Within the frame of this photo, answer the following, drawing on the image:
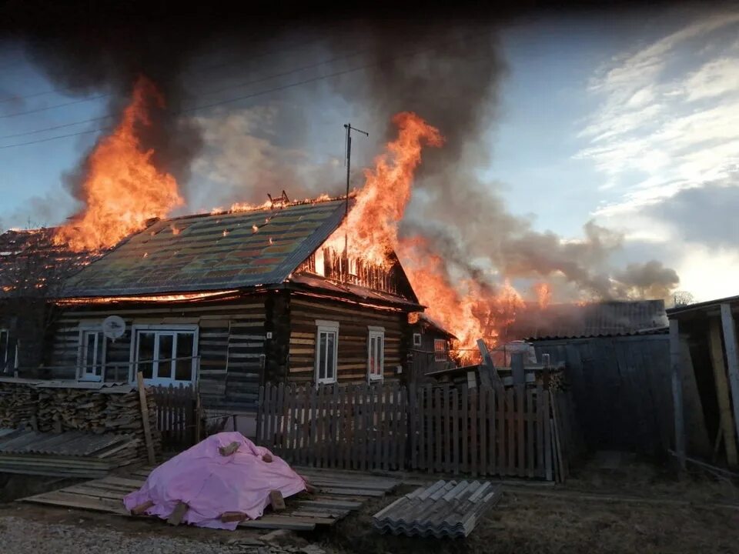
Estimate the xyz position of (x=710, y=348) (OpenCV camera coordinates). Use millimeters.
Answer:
(5970, 1248, 9906)

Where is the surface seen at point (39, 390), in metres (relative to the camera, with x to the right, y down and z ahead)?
(-6.24, 2.15, 10.70)

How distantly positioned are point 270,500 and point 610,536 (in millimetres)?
3953

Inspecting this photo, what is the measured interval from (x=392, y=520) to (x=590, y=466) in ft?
17.4

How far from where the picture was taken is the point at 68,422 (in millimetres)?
10352

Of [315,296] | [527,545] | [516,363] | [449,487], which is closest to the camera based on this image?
[527,545]

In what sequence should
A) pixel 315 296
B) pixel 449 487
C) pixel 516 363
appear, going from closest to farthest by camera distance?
pixel 449 487 < pixel 516 363 < pixel 315 296

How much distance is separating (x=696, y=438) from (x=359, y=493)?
626 centimetres

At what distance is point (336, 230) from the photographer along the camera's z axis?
16.9 m

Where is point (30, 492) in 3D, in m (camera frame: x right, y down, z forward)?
(-5.68, 3.61, 9.46)

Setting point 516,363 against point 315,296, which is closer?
point 516,363

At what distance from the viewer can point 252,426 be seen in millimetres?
13359

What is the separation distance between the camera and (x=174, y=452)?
443 inches

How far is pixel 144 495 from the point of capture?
714cm

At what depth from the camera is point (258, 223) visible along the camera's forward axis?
18.6 meters

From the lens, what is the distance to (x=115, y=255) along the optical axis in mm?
19266

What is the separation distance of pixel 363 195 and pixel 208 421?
894 cm

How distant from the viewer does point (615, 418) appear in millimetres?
11750

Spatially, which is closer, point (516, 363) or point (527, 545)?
point (527, 545)

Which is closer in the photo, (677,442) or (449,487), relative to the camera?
(449,487)

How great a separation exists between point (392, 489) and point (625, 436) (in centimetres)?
597

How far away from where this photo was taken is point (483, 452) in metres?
8.84

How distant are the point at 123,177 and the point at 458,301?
17.5 m
